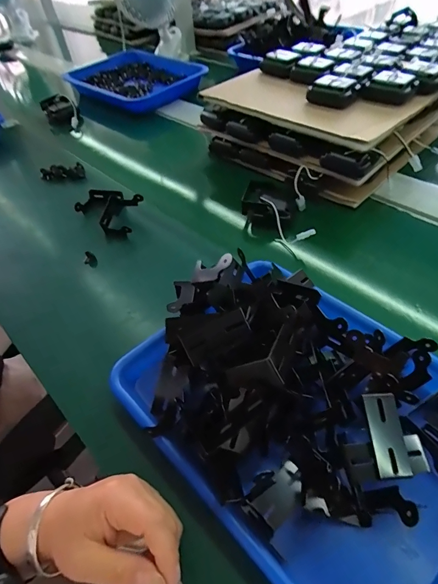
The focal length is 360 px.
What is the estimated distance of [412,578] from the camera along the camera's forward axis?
26.7cm

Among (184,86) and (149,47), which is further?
(149,47)

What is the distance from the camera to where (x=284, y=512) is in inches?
11.86

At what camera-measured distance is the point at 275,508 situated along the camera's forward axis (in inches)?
11.93

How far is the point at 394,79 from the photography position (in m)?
0.582

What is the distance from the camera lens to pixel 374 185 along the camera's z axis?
1.955 ft

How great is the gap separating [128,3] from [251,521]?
3.853 feet

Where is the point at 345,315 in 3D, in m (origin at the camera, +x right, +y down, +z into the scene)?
(0.136, 0.026, 0.388)

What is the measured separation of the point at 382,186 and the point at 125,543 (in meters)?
0.596

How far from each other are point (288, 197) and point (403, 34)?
2.083 feet

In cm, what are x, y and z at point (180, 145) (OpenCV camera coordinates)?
(-11.8, -44.9, 110.2)

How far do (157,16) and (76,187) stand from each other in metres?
0.655

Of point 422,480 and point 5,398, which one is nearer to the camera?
point 422,480

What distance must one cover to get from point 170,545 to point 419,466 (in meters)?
0.185

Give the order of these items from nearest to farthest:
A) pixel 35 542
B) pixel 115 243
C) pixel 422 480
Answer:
pixel 35 542, pixel 422 480, pixel 115 243

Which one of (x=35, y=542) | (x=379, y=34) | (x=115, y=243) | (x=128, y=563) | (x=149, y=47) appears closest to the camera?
(x=128, y=563)

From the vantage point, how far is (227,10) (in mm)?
1169

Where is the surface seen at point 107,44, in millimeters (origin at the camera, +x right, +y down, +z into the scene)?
(-457, -1020, 1484)

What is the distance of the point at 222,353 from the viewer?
351 mm

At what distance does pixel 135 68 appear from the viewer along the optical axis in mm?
1091

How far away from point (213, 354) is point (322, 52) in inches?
27.49

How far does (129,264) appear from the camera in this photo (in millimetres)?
548
